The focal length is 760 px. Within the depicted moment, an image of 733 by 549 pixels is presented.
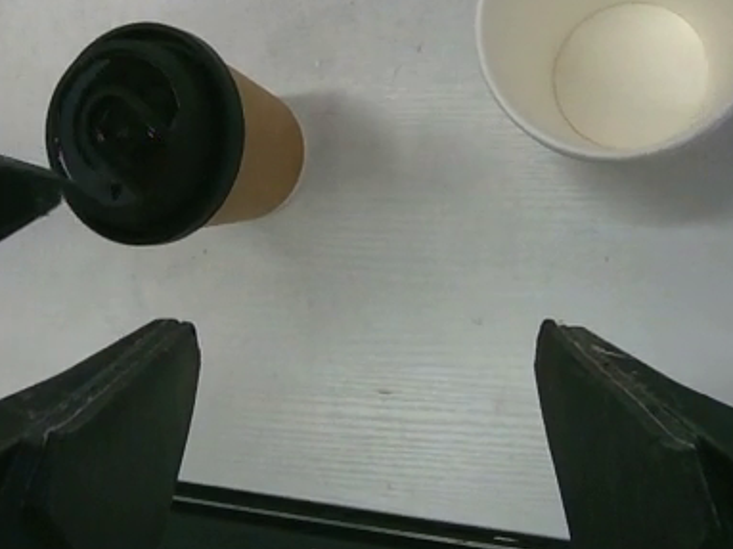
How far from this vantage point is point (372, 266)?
366mm

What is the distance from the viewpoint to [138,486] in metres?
0.117

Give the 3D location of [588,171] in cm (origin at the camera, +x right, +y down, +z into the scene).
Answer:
(9.7, -4.5, 32.7)

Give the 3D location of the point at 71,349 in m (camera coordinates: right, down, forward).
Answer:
(-0.169, 0.042, 0.435)

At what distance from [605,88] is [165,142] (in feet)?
0.585

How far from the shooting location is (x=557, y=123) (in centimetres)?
29.3

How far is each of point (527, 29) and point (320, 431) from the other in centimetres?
21.5

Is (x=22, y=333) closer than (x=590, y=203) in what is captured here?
No

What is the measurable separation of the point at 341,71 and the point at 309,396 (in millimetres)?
162

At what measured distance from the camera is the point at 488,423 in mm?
348

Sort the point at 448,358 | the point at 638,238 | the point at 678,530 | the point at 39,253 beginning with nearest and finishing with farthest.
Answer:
the point at 678,530 < the point at 638,238 < the point at 448,358 < the point at 39,253

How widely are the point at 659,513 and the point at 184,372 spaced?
0.087 metres

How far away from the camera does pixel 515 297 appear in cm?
34.1

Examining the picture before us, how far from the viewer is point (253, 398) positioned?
0.393 m

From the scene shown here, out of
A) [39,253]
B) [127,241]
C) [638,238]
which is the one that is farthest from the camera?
[39,253]

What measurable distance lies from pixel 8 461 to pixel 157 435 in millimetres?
50

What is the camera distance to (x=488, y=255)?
1.130 ft

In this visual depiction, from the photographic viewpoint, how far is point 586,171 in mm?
327

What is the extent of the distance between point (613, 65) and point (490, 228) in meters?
0.088

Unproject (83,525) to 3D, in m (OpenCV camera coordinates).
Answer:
(-0.035, 0.031, 0.096)

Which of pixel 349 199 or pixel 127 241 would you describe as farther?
pixel 349 199

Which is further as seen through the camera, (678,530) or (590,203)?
(590,203)

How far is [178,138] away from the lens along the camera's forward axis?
0.896 feet
